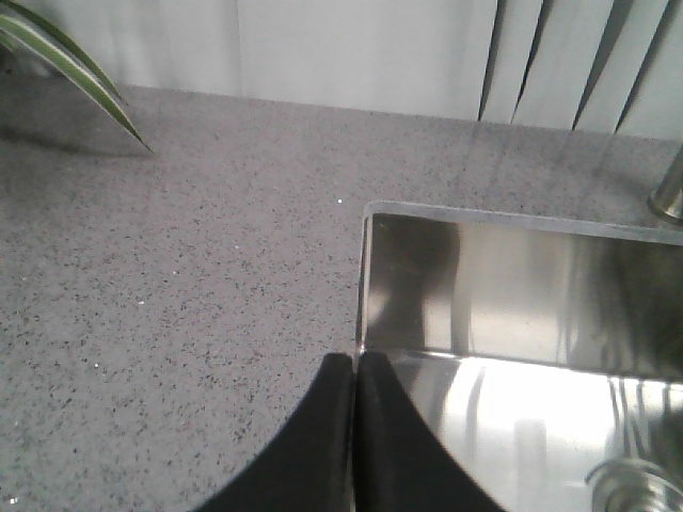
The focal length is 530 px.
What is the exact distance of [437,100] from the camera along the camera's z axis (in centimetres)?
60.0

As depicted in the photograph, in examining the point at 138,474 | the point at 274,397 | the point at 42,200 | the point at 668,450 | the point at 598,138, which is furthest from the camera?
the point at 598,138

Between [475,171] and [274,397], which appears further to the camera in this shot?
[475,171]

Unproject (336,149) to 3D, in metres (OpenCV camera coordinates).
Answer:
(0.008, -0.087, 0.547)

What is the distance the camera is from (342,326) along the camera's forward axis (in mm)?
371

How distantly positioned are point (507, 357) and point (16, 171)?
1.748 ft

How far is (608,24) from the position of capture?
0.527 meters

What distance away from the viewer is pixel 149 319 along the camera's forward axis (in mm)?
367

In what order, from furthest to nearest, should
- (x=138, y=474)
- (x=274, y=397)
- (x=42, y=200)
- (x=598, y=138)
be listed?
(x=598, y=138) > (x=42, y=200) > (x=274, y=397) > (x=138, y=474)

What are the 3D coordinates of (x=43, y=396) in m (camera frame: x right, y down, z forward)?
(-0.172, 0.098, 0.319)

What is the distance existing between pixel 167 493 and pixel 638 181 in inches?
19.96

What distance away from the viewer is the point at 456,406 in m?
0.540

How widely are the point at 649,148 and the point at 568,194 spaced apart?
14.9cm

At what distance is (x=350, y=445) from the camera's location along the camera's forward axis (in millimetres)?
87

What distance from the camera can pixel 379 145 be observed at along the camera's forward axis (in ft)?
1.827

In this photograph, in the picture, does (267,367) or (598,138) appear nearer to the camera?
(267,367)

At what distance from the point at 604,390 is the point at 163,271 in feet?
1.566

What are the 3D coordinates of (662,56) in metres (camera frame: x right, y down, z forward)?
(0.340, -0.182, 0.540)

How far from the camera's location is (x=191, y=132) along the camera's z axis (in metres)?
0.553

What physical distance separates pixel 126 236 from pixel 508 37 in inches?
16.71

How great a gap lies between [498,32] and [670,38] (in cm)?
16.7

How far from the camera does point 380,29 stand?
0.559 m

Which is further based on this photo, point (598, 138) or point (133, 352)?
point (598, 138)
